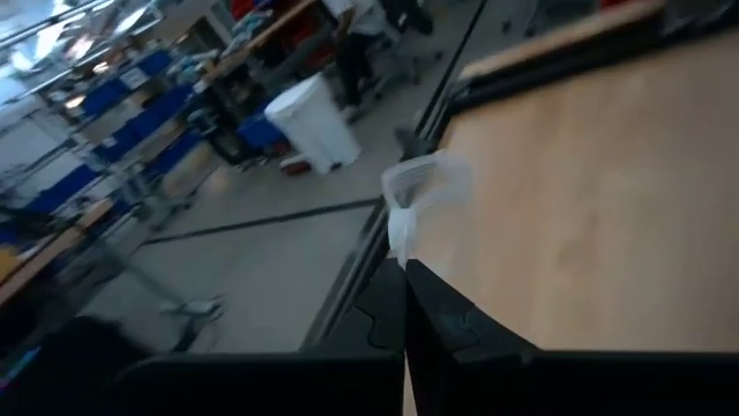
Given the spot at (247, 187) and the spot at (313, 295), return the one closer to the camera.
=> The spot at (313, 295)
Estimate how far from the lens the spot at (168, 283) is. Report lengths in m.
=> 2.99 m
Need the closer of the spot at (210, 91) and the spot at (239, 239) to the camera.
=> The spot at (239, 239)
